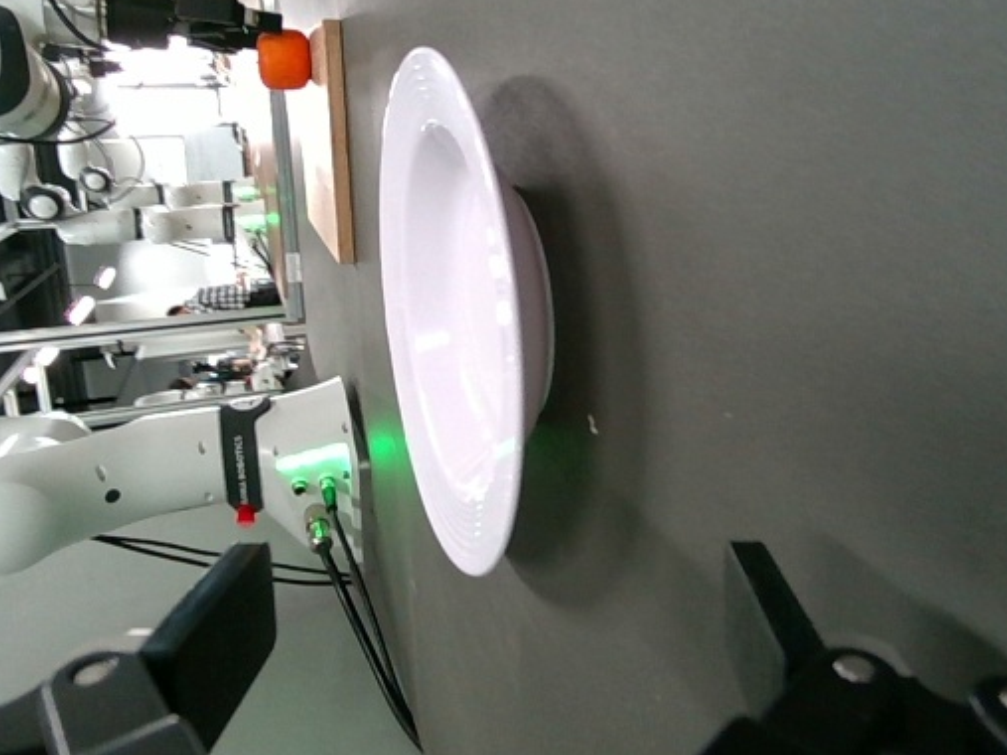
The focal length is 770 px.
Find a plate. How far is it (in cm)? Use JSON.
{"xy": [459, 316], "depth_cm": 36.0}
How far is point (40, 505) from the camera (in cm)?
67.6
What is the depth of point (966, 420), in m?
0.128
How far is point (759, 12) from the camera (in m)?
0.167
